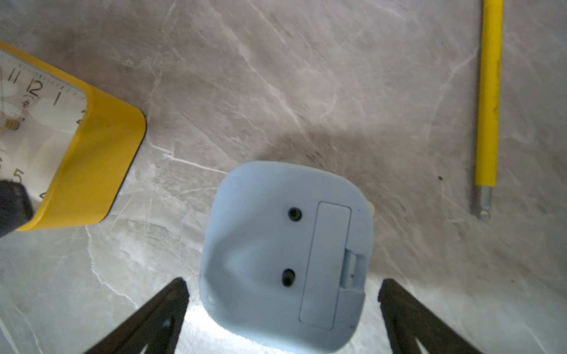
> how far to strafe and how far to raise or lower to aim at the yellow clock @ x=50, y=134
left: 16.8 cm, up: 4.9 cm
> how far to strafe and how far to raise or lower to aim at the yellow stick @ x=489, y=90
right: 13.4 cm, up: 7.7 cm
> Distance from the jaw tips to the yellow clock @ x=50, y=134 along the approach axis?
7.6 cm
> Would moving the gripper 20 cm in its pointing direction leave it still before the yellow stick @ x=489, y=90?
nope
